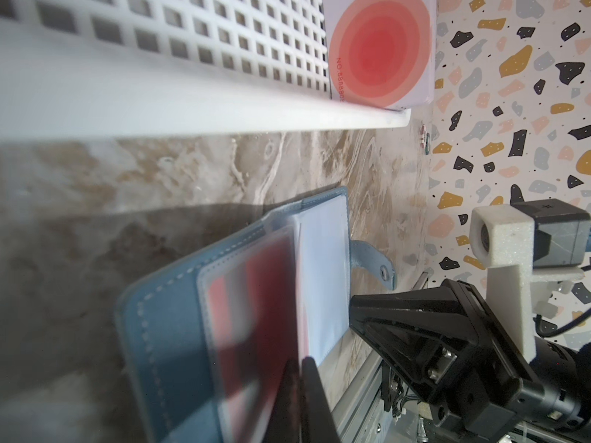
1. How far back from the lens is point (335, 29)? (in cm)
In camera coordinates, point (335, 29) has a depth of 14.5 cm.
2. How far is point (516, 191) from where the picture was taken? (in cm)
The depth of point (516, 191) is 55.3 cm.
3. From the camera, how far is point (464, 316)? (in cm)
Seen from the camera, point (464, 316) lies at a depth of 17.1 cm.
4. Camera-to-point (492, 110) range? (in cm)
The estimated depth of point (492, 110) from the camera is 56.7 cm.
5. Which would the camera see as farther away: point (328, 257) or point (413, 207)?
Depth comparison of point (328, 257) and point (413, 207): the farther is point (413, 207).
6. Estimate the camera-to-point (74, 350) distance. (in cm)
The distance from the camera to point (74, 350) is 6.1 cm.
